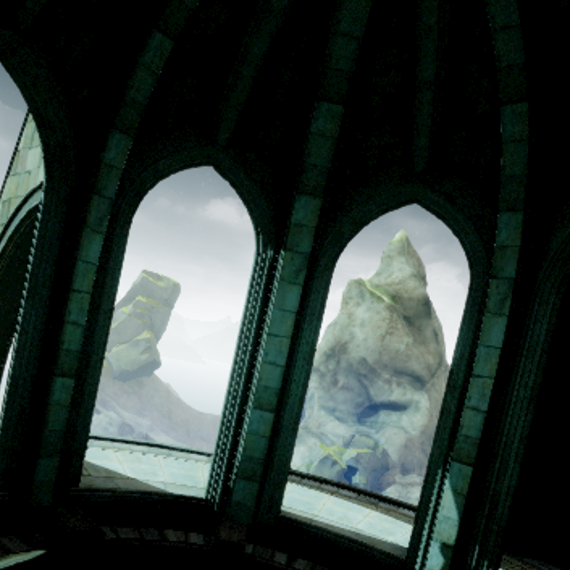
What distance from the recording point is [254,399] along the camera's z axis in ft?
27.2

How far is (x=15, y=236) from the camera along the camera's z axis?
8.38 m

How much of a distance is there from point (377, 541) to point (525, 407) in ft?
11.6

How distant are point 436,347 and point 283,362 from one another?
1887 inches

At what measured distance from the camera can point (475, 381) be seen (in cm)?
738

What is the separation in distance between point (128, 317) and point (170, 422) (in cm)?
1743

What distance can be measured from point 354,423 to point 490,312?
44.7 m

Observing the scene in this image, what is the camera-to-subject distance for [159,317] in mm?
77959

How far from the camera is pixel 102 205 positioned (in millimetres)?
7377

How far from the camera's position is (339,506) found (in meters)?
10.2

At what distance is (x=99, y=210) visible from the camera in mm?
7358

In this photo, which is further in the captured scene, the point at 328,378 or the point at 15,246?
the point at 328,378

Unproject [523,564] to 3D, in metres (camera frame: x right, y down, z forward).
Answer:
(4.39, 5.17, 9.11)

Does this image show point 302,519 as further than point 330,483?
No

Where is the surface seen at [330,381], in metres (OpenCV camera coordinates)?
(4.64, 10.46, 53.45)

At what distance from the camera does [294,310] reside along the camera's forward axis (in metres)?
8.49

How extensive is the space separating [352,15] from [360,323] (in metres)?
48.2

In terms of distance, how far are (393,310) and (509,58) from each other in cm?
4823

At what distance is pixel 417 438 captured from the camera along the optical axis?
155 feet

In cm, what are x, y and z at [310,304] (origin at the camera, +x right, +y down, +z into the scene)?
(41, 40, 870)

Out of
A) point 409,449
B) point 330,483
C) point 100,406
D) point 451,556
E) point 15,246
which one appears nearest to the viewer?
point 451,556

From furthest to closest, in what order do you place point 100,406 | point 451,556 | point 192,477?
point 100,406 → point 192,477 → point 451,556

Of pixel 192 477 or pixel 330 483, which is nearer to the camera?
pixel 192 477
